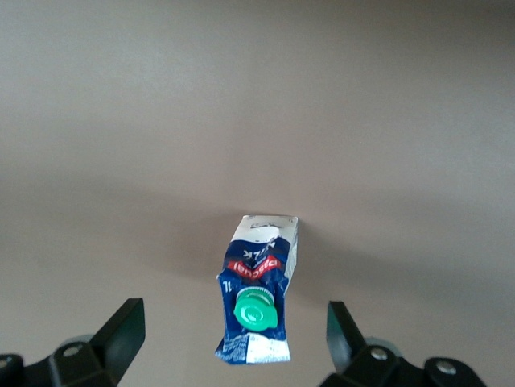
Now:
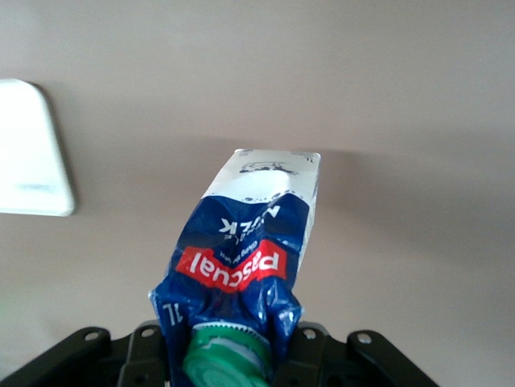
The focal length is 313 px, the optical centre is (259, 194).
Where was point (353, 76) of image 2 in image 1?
[252, 148]
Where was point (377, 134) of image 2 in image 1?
[271, 202]
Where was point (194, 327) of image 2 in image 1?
on the gripper
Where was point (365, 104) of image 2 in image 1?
[262, 174]
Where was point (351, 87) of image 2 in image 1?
[250, 157]
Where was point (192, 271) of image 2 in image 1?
moved
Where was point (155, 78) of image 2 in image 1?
[70, 120]
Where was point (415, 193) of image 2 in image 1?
[301, 259]
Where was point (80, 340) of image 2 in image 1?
on the gripper
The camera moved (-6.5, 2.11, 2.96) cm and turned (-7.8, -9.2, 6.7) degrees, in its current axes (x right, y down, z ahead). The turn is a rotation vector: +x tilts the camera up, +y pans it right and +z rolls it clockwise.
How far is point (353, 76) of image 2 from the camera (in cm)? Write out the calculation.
Same point in image 1: (252, 148)
Lens distortion: small
Without the rotation = (252, 148) rotated by (7.8, 9.2, -6.7) degrees = (295, 101)
Disparity in x = 295 - 353 = -58 px
Pixels from centre = 295 - 259 = 36 px
Depth = (focal length * move right - pixels from centre * move ahead) / disparity = (313 * (-6.5) - 36 * 2.96) / (-58) = (-2034.5 - 106.56) / (-58) = -2141.06 / (-58) = 36.9 cm
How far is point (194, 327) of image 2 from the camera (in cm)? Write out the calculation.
Same point in image 1: it moves with the camera, so can't triangulate
Depth ≈ 11.2 cm
